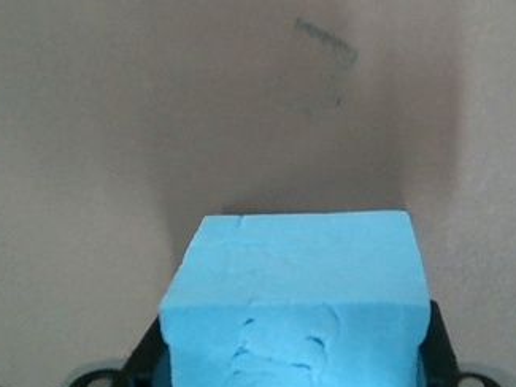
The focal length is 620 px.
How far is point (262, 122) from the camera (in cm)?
18.1
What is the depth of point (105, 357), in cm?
19.8
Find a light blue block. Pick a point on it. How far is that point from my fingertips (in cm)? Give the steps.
Where the fingertips would meet: at (301, 353), depth ~ 16.4 cm
Light blue block: at (297, 313), depth ~ 12.9 cm
Forward = object depth - fingertip depth = 12.9 - 16.4 = -3.5 cm
Right of the fingertips ~ 0.1 cm
Down from the fingertips ~ -2.2 cm
Straight-line distance = sqrt(forward**2 + right**2 + down**2) = sqrt((-3.5)**2 + 0.1**2 + (-2.2)**2) = 4.1 cm
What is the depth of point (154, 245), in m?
0.19
